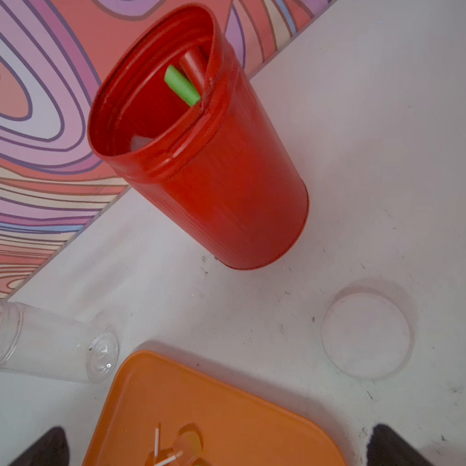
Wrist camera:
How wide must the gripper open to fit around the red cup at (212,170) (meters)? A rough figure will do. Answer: Looks like 0.10 m.
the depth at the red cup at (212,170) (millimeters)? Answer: About 188 mm.
